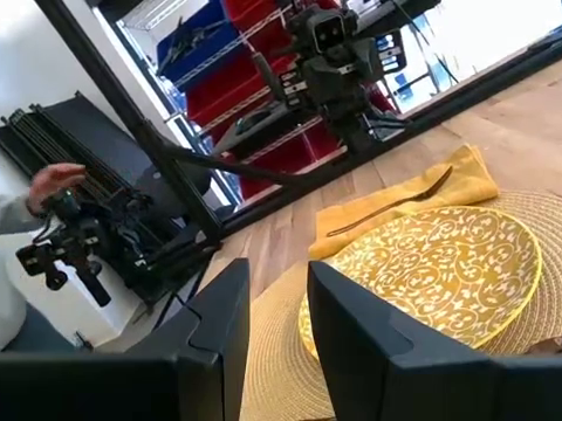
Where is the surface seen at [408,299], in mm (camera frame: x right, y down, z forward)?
(113, 80, 353)

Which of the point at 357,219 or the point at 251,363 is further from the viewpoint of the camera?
the point at 357,219

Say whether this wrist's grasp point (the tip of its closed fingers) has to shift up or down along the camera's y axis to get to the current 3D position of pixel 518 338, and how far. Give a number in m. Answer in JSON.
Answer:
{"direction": "down", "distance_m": 0.069}

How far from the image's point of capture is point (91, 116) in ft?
8.63

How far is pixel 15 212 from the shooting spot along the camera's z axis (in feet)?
2.20

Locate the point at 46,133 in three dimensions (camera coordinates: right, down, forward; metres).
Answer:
(-1.526, -0.500, 2.323)

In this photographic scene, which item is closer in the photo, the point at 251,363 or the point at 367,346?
the point at 367,346

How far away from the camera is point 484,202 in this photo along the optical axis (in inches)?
16.99

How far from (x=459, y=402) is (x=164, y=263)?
911mm

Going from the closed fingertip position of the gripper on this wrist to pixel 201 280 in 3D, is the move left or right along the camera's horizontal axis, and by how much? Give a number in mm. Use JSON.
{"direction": "left", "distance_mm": 150}

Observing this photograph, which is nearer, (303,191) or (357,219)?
(357,219)

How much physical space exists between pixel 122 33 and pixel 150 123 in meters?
2.49

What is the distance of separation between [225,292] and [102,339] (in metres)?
2.95

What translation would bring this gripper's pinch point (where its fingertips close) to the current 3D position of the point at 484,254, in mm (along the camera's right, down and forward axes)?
(178, 20, 242)

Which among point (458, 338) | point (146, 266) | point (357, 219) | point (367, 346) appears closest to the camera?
point (367, 346)

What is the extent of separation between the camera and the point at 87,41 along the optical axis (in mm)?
649

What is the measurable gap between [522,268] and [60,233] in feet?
2.38

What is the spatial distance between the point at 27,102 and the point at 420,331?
291.7cm

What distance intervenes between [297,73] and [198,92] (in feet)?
6.61

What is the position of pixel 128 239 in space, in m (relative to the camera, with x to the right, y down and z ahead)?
(-0.367, 0.069, 0.880)

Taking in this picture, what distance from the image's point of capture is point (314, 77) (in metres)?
0.55

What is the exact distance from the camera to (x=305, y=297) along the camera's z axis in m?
0.42

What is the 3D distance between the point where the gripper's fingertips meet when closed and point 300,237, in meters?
0.50

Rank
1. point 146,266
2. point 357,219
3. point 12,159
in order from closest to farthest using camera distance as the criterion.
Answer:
point 357,219, point 146,266, point 12,159

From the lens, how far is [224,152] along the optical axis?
1144 mm

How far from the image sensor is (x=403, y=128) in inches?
28.83

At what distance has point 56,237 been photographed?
27.15 inches
